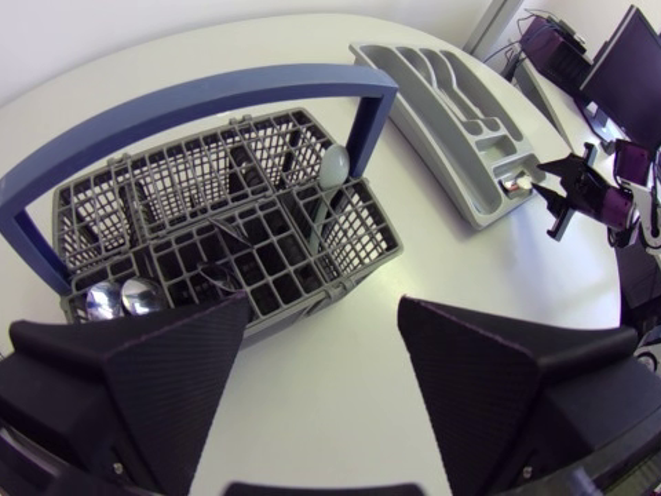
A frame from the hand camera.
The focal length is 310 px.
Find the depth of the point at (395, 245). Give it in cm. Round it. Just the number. 21
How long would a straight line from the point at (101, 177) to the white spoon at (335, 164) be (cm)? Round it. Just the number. 17
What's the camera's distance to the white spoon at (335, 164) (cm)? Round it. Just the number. 20
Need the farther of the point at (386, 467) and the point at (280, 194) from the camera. point at (386, 467)
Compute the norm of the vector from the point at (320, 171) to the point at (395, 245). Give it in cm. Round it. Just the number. 7
